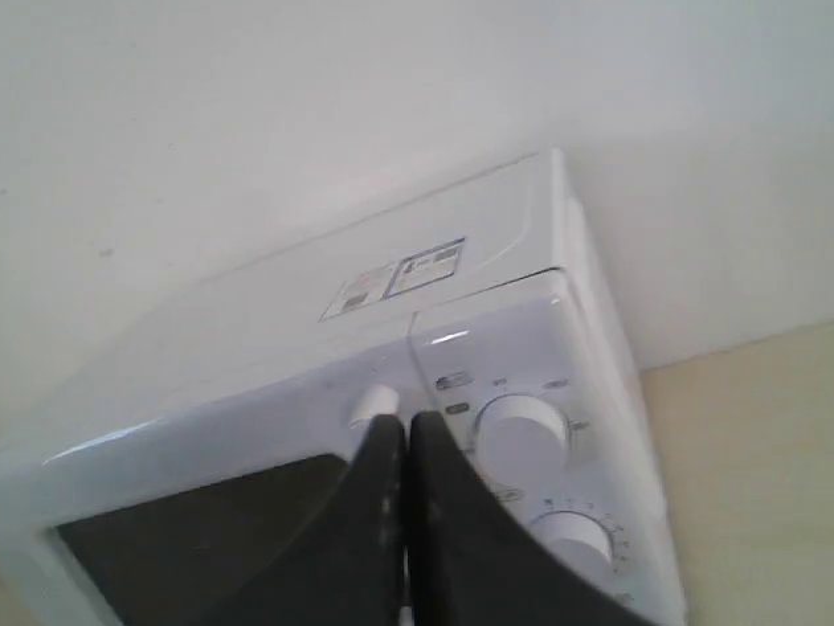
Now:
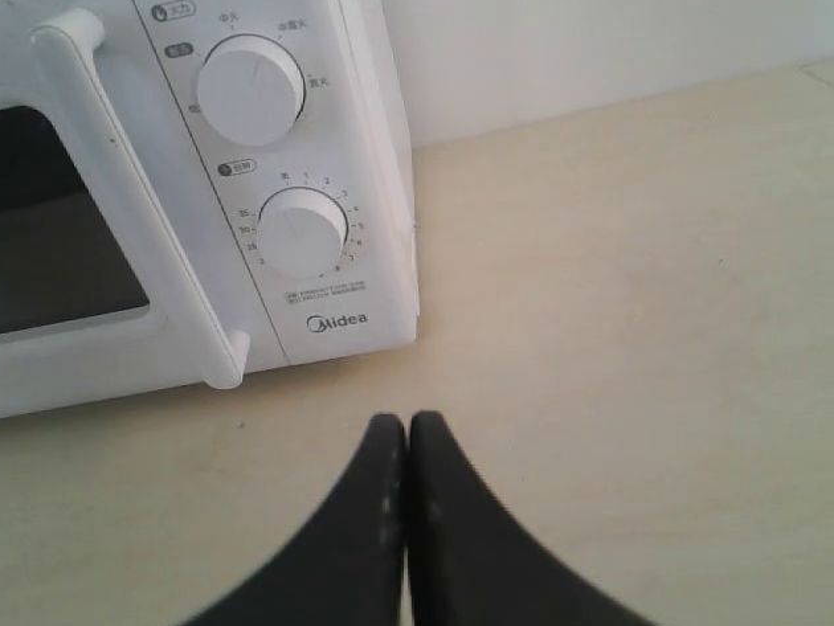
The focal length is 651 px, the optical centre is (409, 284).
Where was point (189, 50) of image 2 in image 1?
[466, 408]
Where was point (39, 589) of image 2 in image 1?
out of view
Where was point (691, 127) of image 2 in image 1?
out of view
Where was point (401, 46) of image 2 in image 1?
[613, 284]
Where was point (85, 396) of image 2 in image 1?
out of view
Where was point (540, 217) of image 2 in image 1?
[799, 472]
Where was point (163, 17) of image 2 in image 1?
[445, 386]
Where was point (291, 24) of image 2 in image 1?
[555, 384]
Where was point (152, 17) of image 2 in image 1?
[436, 387]
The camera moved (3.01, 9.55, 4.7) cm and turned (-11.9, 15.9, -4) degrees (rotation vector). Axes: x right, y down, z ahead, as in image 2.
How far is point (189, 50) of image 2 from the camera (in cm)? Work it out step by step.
In image 1: (466, 408)
Lens distortion: small
Corrected for the turn = (466, 408) rotated by (11.9, -15.9, 4) degrees = (280, 269)
Parallax in y = 269 - 50 = 219 px
Pixels from centre = 269 - 284 = -15 px
Depth = (focal length * move down - pixels from centre * move ahead) / parallax = (651 * 9.55 - (-15) * 4.7) / 219 = (6217.05 - (-70.5)) / 219 = 6287.55 / 219 = 28.7 cm
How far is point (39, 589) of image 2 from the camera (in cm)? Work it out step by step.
In image 1: out of view, so can't triangulate
Estimated depth ~ 32.4 cm
